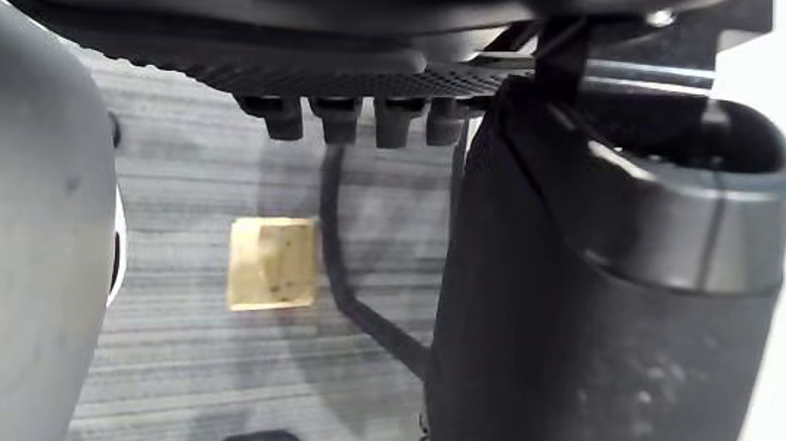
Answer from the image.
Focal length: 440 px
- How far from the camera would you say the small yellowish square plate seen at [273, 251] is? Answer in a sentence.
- From where the picture was taken, the small yellowish square plate seen at [273, 251] is about 61 cm away.
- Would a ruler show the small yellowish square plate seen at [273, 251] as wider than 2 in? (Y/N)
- Y
